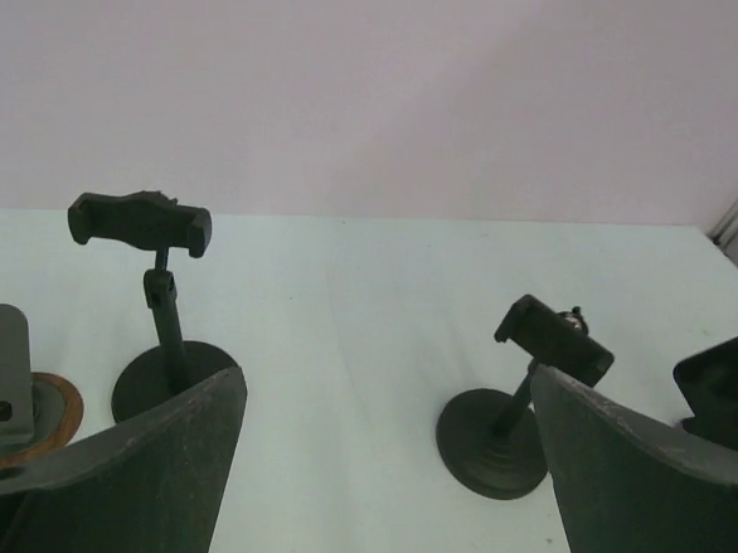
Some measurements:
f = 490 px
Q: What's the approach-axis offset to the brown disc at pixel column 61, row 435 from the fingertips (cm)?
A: Approximately 9 centimeters.
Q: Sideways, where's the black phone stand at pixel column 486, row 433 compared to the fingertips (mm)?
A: Right: 90 millimeters.
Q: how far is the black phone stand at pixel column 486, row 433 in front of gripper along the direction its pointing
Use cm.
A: Approximately 12 centimeters.
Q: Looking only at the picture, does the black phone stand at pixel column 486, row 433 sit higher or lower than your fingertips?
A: Lower.
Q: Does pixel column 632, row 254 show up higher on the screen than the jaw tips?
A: Yes.
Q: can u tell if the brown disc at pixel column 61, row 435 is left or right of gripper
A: Left.
